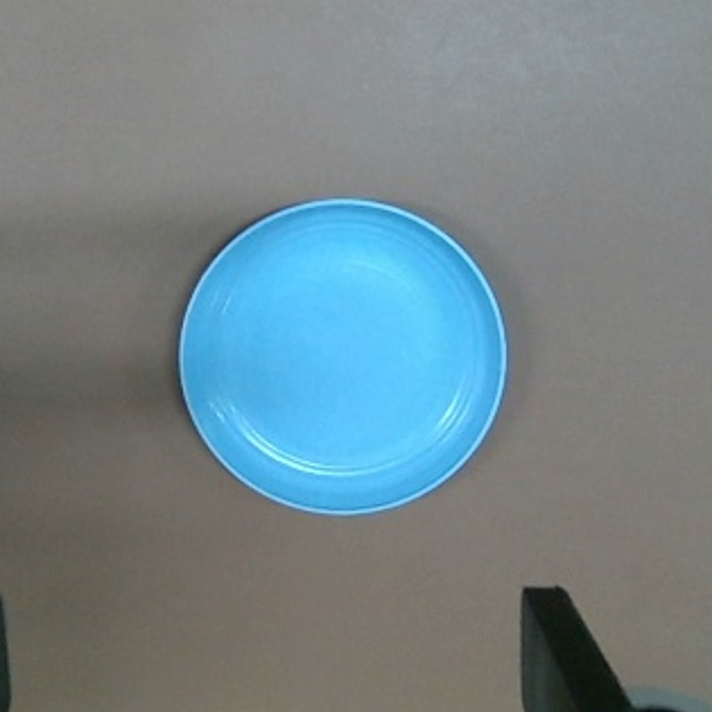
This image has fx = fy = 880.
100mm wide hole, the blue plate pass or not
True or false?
False

